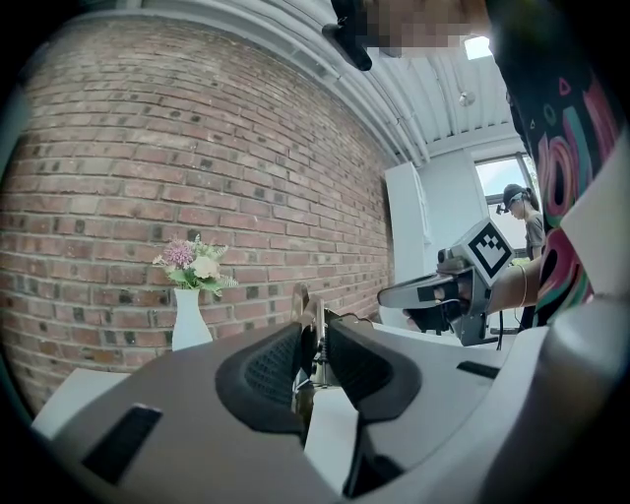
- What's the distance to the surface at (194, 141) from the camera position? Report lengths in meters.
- 0.357 metres
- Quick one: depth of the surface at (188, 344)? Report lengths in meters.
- 0.245 metres
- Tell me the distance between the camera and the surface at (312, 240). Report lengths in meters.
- 0.686 metres
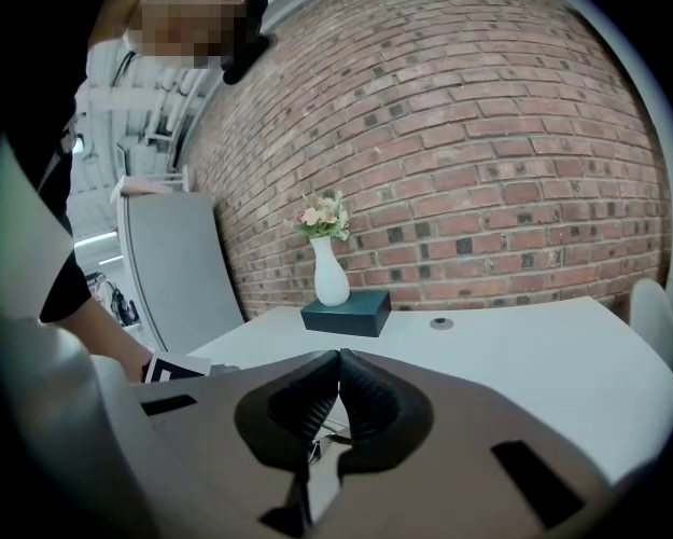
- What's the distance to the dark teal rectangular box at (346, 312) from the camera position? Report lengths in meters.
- 0.423 metres
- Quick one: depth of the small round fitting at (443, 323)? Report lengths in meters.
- 0.359 metres
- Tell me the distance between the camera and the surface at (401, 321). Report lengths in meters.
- 0.432 metres
